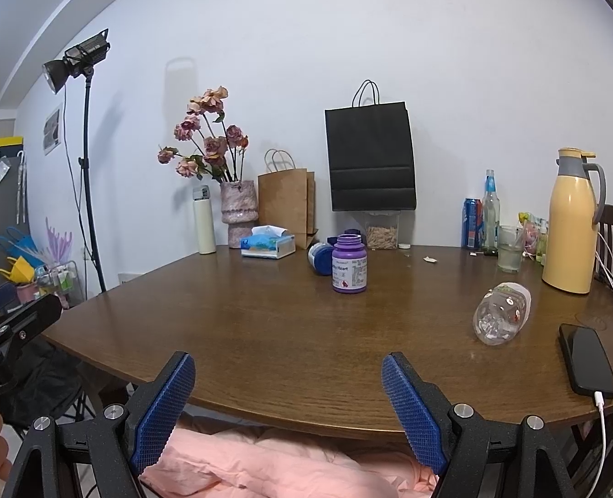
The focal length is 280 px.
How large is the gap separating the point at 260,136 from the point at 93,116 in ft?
3.780

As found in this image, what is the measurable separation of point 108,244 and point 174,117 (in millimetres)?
812

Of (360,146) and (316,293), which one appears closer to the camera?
(316,293)

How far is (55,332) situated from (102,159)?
127.2 centimetres

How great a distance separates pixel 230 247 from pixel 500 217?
3.102 ft

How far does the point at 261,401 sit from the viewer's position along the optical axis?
22.8 cm

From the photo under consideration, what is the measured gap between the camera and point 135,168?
3.746ft

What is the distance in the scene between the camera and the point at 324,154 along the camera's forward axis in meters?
0.911

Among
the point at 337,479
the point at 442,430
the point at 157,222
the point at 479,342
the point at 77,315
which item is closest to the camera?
the point at 442,430

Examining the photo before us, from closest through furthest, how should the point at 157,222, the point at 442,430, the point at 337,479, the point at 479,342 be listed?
the point at 442,430 → the point at 337,479 → the point at 479,342 → the point at 157,222

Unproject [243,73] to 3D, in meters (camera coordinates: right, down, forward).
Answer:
(-0.228, -0.685, 0.915)

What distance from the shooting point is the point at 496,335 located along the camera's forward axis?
0.276m

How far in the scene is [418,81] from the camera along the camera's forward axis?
767mm

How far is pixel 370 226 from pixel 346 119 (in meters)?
0.328

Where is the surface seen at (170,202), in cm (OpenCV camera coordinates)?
(-59.6, -21.5, 112.6)

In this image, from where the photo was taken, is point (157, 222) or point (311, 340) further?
point (157, 222)

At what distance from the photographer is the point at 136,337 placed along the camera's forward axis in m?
0.347

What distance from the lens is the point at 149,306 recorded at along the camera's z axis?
0.464 meters

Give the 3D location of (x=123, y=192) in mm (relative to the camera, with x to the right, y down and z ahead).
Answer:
(-925, -314, 1194)

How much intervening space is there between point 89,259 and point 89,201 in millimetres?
782

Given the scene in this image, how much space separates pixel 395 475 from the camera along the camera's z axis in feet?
0.699

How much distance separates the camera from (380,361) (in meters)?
0.283
